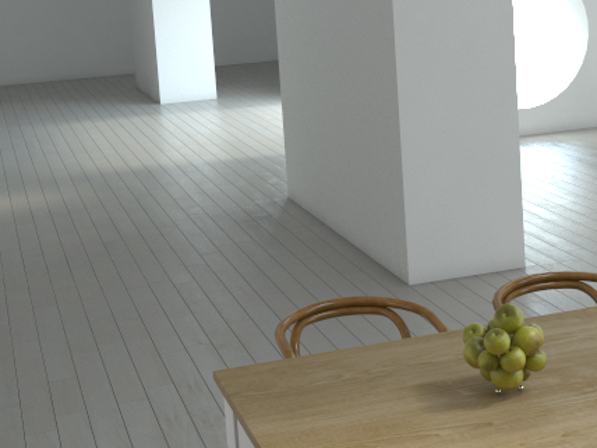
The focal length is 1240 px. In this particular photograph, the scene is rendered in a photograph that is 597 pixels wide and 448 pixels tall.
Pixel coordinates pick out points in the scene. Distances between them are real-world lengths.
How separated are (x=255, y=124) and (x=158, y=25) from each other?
275 cm

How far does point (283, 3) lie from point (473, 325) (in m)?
5.99

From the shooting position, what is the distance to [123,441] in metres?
5.06

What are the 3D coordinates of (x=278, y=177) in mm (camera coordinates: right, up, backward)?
(-163, 378, -10125)

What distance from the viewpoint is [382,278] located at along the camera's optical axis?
7.02 m

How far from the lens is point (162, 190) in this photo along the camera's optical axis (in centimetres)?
997

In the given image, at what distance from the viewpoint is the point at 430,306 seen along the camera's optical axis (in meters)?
6.45

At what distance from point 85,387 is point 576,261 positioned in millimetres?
2908

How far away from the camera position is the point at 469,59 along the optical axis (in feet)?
21.9

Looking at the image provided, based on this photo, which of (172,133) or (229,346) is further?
(172,133)

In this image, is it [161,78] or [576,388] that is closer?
[576,388]

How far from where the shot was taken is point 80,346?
6.27 meters

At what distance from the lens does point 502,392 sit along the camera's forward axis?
3.05m

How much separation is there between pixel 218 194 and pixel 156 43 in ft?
19.5

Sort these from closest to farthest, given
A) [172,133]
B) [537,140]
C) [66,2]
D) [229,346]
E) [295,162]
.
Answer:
[229,346]
[295,162]
[537,140]
[172,133]
[66,2]

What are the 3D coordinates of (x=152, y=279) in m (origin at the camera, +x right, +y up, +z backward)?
(-0.85, -0.32, -7.37)

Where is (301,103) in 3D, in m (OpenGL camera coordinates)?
(0.02, 0.84, -8.62)

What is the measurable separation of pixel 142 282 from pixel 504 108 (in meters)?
2.32

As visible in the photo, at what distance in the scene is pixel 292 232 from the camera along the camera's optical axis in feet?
27.1

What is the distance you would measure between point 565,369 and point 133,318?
150 inches

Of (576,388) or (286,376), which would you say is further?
(286,376)

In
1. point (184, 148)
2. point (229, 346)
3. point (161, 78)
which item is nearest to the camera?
point (229, 346)

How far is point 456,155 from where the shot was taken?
677cm
